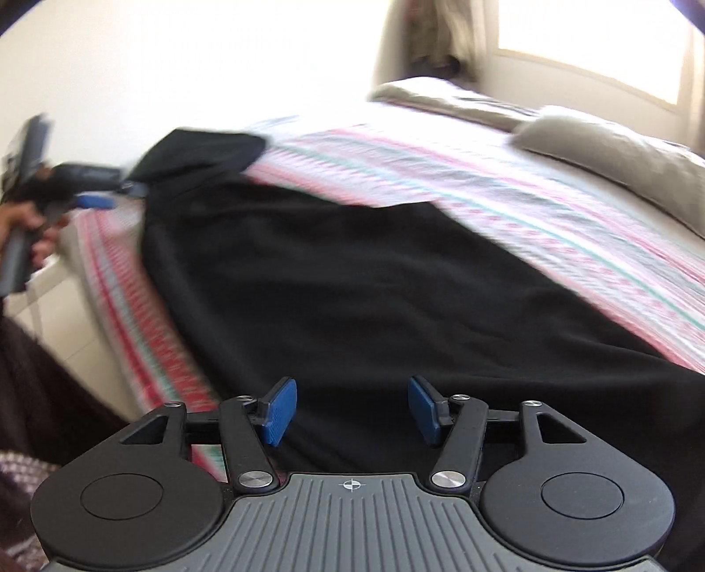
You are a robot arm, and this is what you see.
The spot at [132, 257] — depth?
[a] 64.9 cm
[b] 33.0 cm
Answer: b
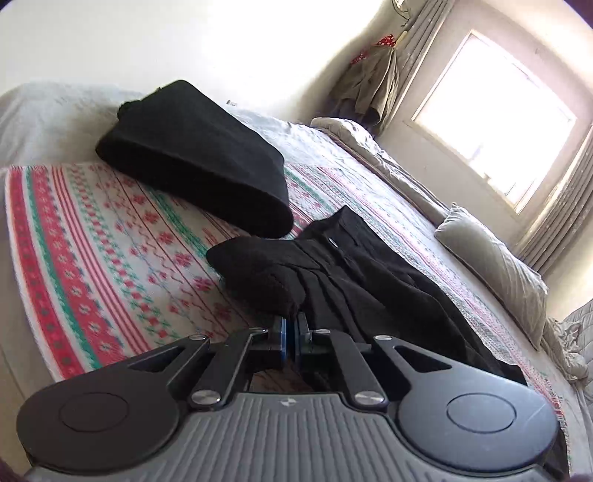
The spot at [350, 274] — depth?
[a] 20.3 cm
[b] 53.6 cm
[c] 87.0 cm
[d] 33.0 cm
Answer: d
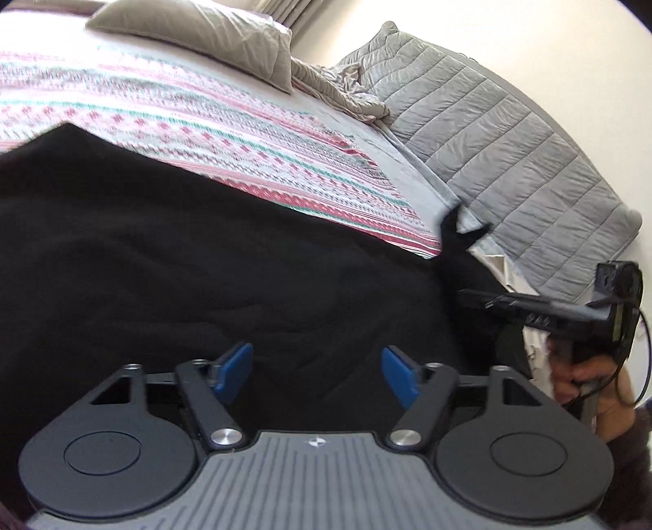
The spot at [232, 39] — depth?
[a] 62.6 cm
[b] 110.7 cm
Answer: a
